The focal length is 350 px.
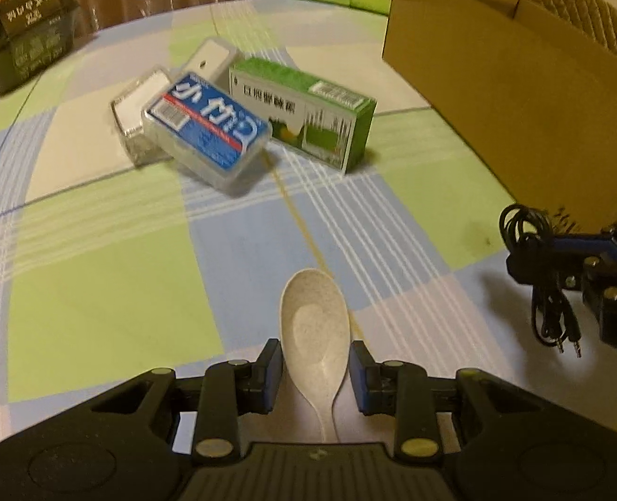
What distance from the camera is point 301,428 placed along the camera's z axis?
5.88 inches

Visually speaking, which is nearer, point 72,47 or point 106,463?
point 106,463

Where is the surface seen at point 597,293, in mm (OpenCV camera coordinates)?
(110, 15, 100)

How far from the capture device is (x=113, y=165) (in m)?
0.255

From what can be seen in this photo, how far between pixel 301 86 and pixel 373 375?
20.0 cm

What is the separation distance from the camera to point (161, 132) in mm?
215

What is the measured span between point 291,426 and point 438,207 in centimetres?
18.1

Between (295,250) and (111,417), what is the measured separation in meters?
0.161

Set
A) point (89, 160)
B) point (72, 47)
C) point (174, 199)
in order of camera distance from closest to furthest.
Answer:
point (174, 199) → point (89, 160) → point (72, 47)

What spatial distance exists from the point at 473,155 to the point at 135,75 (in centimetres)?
38.2

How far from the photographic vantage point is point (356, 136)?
234 millimetres

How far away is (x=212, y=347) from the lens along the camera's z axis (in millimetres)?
175

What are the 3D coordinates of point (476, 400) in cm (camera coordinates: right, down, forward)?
(4.2, 3.7, 7.4)

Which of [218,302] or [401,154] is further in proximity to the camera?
[401,154]

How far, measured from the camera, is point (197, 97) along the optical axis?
0.221 m

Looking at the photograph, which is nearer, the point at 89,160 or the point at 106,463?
the point at 106,463

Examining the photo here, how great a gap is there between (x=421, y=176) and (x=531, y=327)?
0.142 metres

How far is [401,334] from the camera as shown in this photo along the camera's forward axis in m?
0.185

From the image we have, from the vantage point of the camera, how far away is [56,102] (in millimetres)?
320

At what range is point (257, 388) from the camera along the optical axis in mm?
102

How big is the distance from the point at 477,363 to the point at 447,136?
0.216 meters

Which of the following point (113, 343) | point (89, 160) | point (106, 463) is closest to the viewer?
point (106, 463)

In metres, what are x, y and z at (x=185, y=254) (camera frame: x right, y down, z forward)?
(-0.077, 0.002, 0.210)
